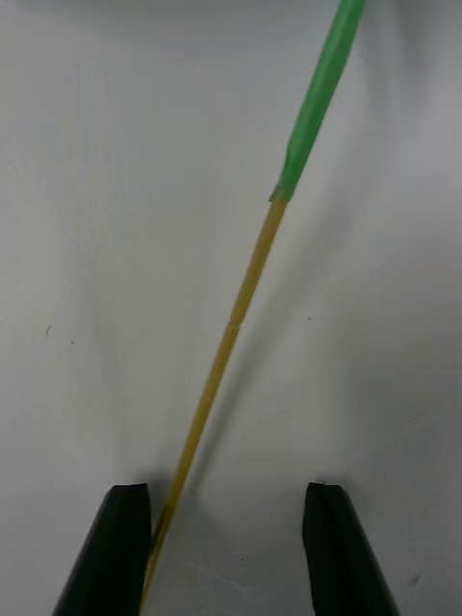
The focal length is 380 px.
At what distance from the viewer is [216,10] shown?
10.5 cm

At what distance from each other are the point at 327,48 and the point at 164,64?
0.151 feet

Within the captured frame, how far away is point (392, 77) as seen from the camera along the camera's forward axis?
0.103 metres

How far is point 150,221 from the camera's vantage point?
4.22 inches

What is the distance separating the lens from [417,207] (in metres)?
0.102

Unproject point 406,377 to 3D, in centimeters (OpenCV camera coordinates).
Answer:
(4.9, 1.9, 10.3)

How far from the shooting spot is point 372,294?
0.339 ft

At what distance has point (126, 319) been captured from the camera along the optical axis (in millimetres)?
108

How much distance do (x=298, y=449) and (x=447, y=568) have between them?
52mm

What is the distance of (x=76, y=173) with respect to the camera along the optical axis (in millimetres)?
108

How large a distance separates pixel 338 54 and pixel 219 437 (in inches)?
4.40

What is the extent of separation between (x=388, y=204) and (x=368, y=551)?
3.33 inches

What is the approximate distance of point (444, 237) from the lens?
102 mm

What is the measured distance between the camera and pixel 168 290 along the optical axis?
10.7 centimetres

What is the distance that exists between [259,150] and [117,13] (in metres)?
0.057

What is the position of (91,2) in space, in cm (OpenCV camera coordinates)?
(-4.0, -8.8, 10.8)

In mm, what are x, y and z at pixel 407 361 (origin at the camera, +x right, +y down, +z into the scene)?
(49, 15, 103)

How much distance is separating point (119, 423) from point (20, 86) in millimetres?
103
